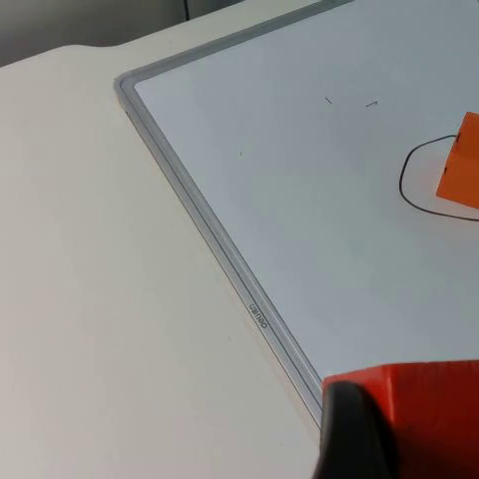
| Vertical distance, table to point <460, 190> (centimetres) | 2 |
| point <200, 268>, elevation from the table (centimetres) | 0 |
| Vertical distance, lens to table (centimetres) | 40 |
